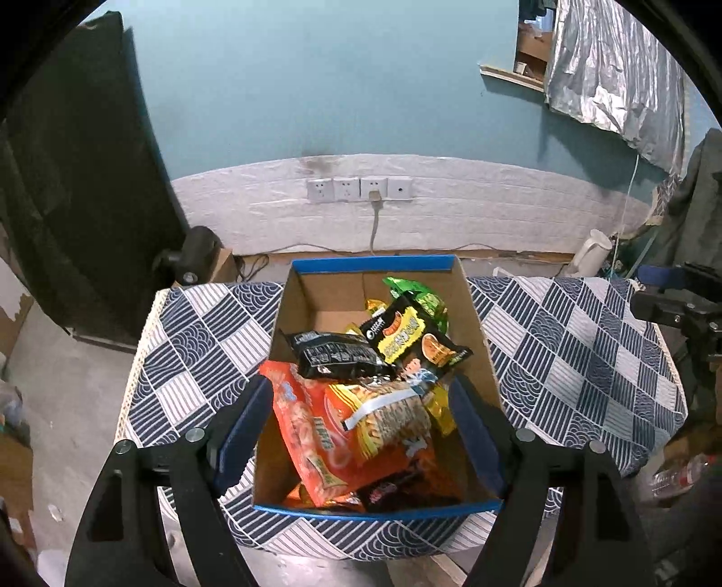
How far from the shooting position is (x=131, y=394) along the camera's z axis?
32.8 cm

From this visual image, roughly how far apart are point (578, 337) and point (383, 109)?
0.732 m

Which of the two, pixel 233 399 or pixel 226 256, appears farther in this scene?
pixel 226 256

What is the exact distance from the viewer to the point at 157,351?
38.6 cm

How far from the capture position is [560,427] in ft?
0.993

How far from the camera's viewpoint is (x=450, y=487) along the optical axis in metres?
0.233

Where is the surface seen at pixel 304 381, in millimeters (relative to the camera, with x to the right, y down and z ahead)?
(-55, 77, 266)

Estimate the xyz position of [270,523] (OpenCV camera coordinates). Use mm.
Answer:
(-106, 259, 239)

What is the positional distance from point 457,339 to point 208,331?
400 mm

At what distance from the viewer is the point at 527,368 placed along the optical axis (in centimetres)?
36.8

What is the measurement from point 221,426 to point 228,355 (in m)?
0.373

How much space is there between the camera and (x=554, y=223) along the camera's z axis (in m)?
0.896

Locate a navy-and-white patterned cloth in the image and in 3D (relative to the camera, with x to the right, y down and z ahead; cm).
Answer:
(194, 334), at (-28.8, 5.2, 42.2)

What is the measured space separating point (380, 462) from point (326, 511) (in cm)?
6.8

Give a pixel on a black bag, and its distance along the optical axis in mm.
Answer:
(334, 355), 269 mm

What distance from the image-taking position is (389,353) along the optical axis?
0.933 feet

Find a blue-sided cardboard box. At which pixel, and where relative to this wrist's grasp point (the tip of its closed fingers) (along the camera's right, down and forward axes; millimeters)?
[472,317], offset (130, -20, 169)

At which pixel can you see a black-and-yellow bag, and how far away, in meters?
[406,337], 0.269 meters

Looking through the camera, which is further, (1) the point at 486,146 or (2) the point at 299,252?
(2) the point at 299,252

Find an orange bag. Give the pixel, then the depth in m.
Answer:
(315,433), 0.224 m

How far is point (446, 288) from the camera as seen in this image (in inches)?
15.50

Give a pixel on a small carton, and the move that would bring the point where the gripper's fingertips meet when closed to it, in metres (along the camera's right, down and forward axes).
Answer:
(223, 268), offset (-0.500, -0.168, 0.799)
